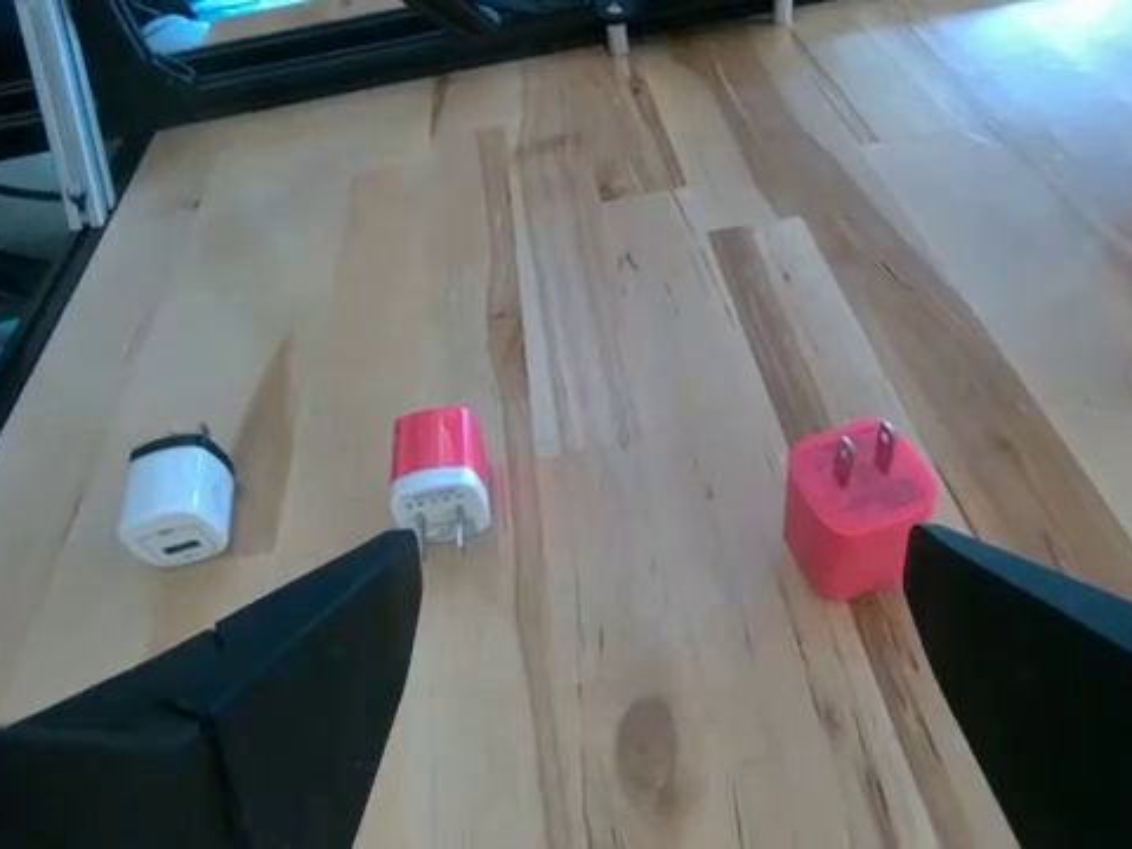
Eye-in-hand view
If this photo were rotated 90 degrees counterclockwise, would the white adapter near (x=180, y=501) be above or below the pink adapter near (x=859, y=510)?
below
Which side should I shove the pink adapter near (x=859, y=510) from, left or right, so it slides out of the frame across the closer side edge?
left
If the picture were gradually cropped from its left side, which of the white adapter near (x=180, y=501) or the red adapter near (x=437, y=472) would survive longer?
the red adapter
